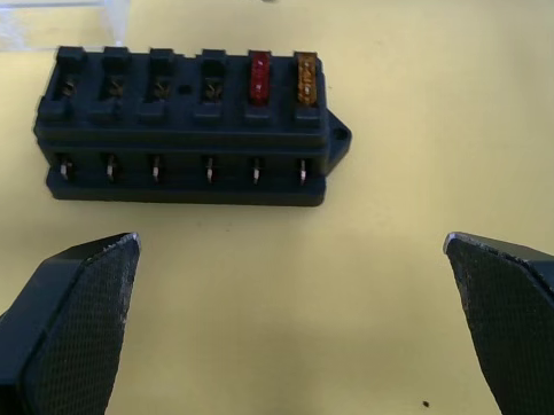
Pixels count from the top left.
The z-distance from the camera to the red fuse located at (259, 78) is 13.9 cm.
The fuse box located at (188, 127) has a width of 4.8 cm.
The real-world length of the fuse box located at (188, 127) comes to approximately 10.2 cm.
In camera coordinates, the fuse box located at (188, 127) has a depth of 13.5 cm.
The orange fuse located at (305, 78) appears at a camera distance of 13.8 cm.
